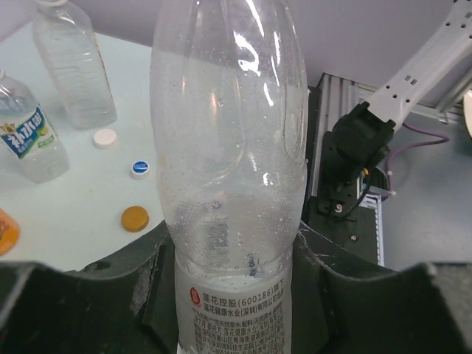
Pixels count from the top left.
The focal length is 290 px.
<question>Teleop here, how wide is the white cap at (105,136) so I can set the jaws, in millimetres? Roughly is fine. Tell me briefly.</question>
<answer>38 mm</answer>
<question>How far would I have to move to get from the white cap at (105,136) to the orange bottle at (9,226) in a straight line, in millimetres? Roughly is fine. Tell me briefly.</question>
<answer>Roughly 205 mm.</answer>
<question>Compute the depth of the orange bottle in camera coordinates. Give it in millimetres. Roughly is fine. Tell me briefly.</question>
<answer>About 386 mm.</answer>
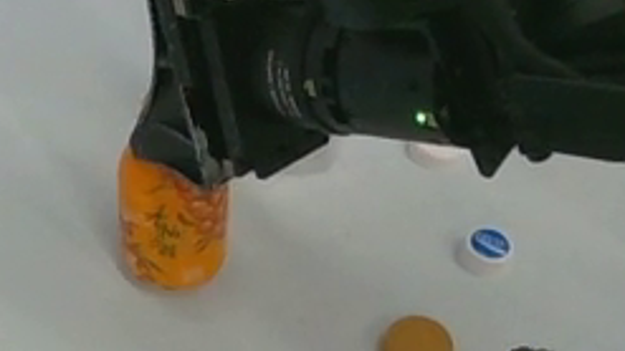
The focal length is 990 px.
<question>Teleop here, how wide is the small orange bottle so I can set the jaws, in millimetres? Roughly is fine. Tell me briefly.</question>
<answer>60 mm</answer>
<question>Compute the depth of the small orange bottle in camera coordinates. Give it in millimetres. Roughly is fine. Tell me briefly.</question>
<answer>About 542 mm.</answer>
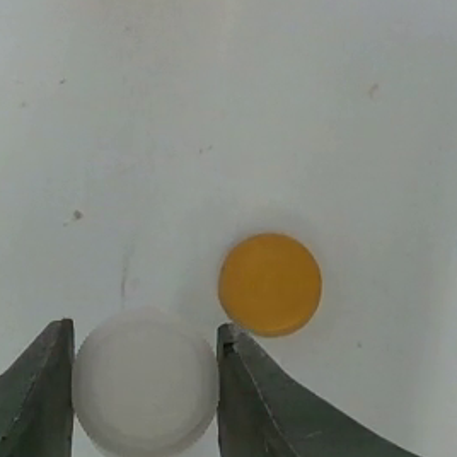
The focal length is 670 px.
<question>Compute the depth of the white cap at (142,370) in camera coordinates. Give it in millimetres. Roughly is fine. Tell me briefly.</question>
<answer>About 139 mm.</answer>
